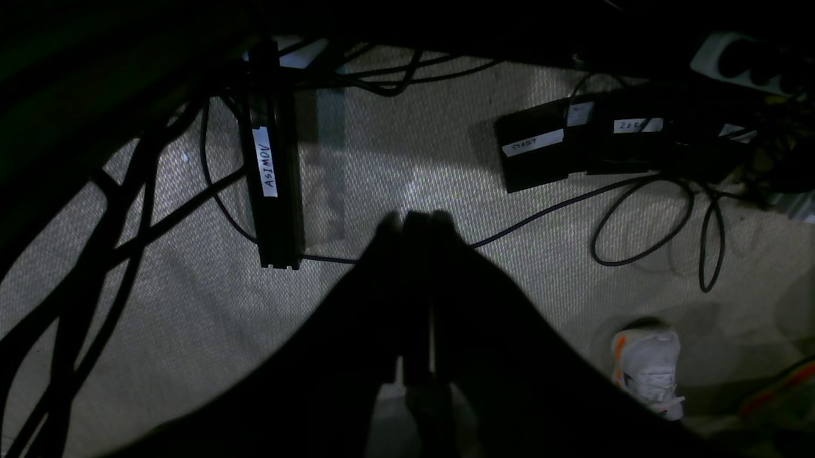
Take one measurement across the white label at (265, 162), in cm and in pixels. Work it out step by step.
Actual size ≈ 8.3 cm
Edges: (259, 127), (272, 197)
Size in the image = √((272 - 259)² + (197 - 127)²) = 71 px
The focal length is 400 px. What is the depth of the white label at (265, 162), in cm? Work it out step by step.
Distance from the camera = focal length × actual size / size in the image = 400 × 8.3 / 71 = 46.8 cm
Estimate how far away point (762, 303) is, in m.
0.79
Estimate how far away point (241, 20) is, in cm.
29.2
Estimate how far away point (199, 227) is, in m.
0.55
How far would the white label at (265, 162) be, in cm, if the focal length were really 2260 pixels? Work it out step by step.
Distance from the camera = focal length × actual size / size in the image = 2260 × 8.3 / 71 = 264.2 cm
